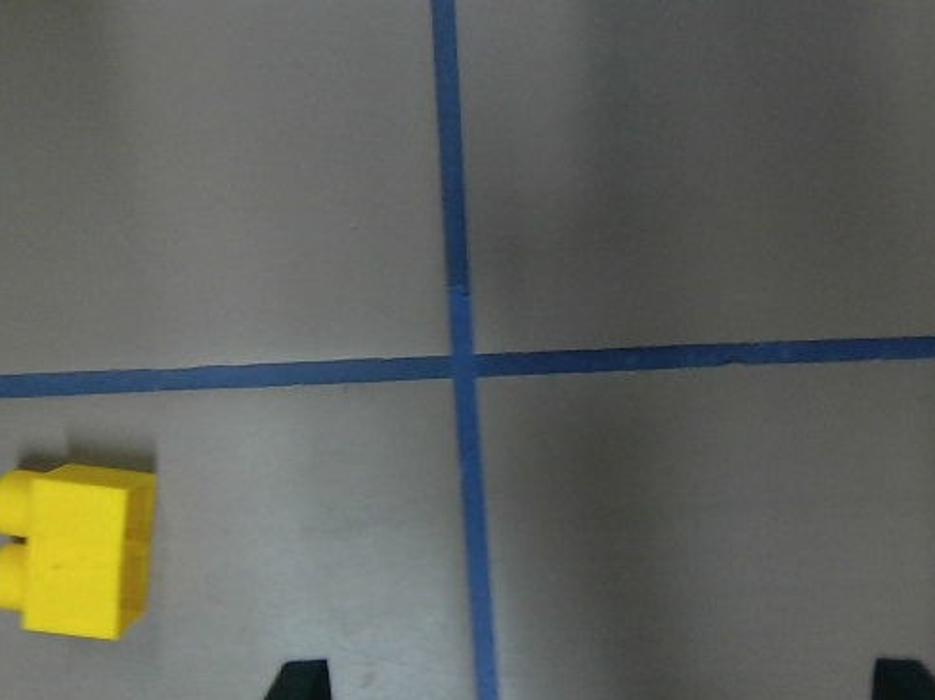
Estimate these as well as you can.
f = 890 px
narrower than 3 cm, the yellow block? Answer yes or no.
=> no
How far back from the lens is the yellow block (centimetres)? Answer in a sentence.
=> I'd estimate 35.1 cm.
